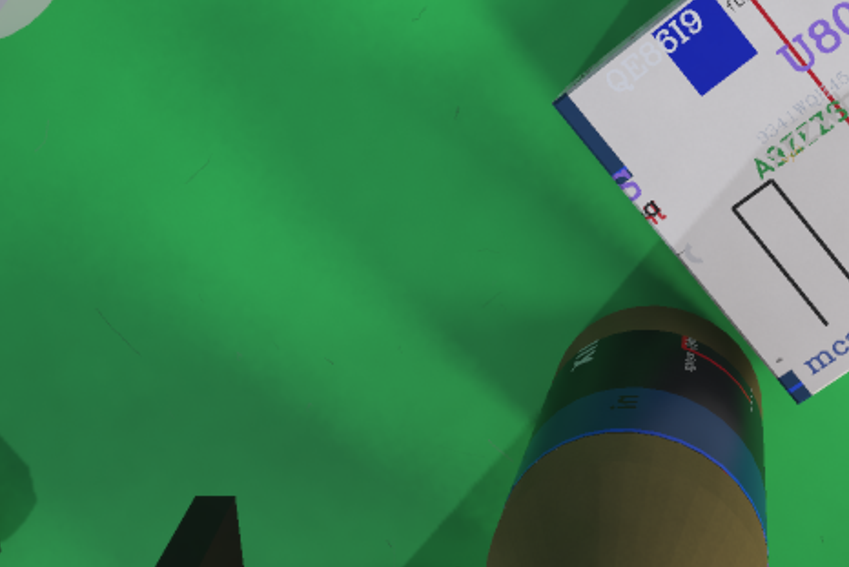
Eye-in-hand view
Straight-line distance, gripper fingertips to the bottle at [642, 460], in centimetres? 6.4 cm
